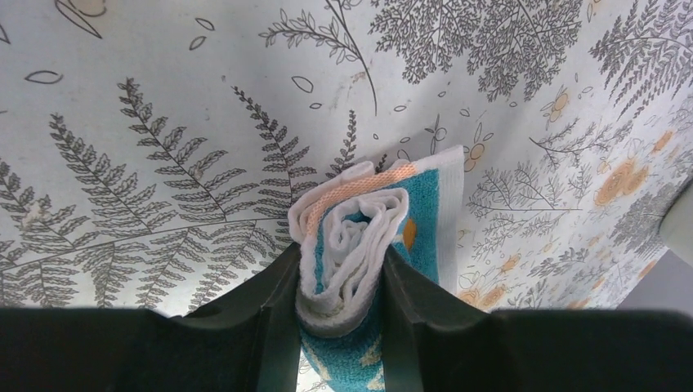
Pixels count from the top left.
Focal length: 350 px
If I'm looking through this camera, how far away is the spot at (364,100)?
Answer:
13.1 centimeters
If I'm looking through this camera, how far away is the spot at (498,206)?
Answer:
22.1 centimeters
If I'm looking through this camera, how far away is the spot at (463,58)?
Answer:
14.4 centimeters
If I'm looking through this camera, how far away is the spot at (394,264)?
Answer:
11.0 centimeters
If I'm looking through this camera, how far away is the spot at (520,32)?
Answer:
15.2 centimeters
